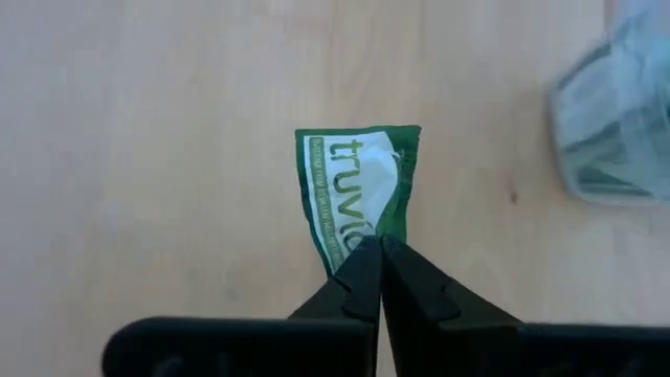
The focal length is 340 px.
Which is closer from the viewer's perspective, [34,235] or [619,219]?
[34,235]

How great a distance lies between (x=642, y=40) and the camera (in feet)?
0.403

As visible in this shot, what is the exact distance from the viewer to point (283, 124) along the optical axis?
0.150 m

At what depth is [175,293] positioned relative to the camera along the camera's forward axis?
137 millimetres

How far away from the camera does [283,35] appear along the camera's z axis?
15.6 cm

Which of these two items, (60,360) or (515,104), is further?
(515,104)

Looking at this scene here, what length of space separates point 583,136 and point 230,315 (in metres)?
0.169

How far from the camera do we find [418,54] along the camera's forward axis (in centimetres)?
16.0

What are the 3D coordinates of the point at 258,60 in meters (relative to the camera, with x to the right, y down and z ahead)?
(-0.036, -0.060, 0.153)

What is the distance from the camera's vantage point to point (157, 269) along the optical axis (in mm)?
138

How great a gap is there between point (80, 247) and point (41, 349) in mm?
40

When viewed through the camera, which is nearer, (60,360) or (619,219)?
(60,360)

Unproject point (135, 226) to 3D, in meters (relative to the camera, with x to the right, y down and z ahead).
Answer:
(-0.084, 0.014, 0.139)

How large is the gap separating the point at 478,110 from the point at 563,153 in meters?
0.045

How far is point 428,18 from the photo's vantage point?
163mm

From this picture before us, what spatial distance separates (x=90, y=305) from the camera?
0.439 ft

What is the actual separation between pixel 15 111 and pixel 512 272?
22.5 centimetres

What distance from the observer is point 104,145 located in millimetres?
142

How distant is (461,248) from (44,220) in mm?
175

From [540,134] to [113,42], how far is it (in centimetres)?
20.1

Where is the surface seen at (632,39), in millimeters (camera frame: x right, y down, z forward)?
(111, -58, 127)
